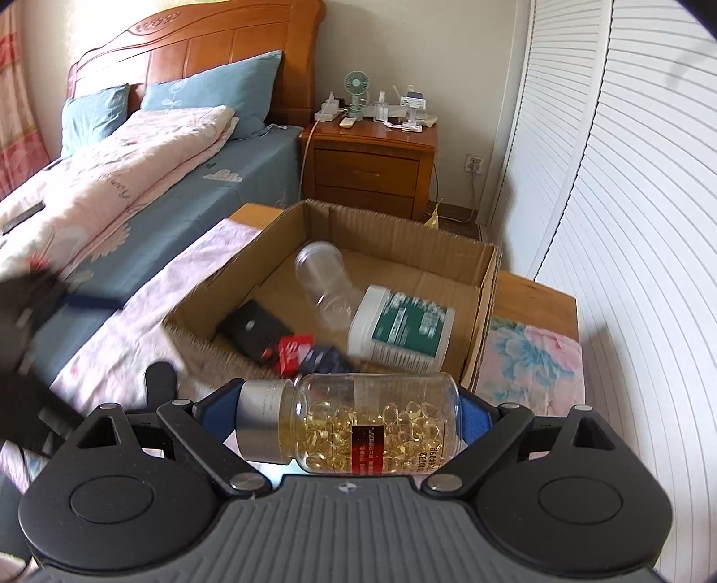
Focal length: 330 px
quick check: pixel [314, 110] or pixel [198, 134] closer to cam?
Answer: pixel [198, 134]
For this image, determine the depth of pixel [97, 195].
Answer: roughly 24.0 inches
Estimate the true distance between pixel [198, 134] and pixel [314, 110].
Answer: roughly 20.6 inches
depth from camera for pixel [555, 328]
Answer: roughly 14.1 inches
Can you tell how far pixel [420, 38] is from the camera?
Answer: roughly 39.5 inches
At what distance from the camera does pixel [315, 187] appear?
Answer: roughly 47.2 inches
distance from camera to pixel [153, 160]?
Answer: roughly 29.5 inches
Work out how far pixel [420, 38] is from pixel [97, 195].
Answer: roughly 50.3 inches
